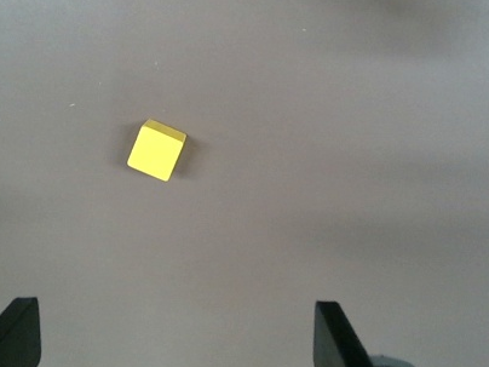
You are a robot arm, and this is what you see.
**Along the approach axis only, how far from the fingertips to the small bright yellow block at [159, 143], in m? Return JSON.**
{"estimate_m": 0.356}

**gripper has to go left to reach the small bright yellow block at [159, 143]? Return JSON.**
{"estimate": true}

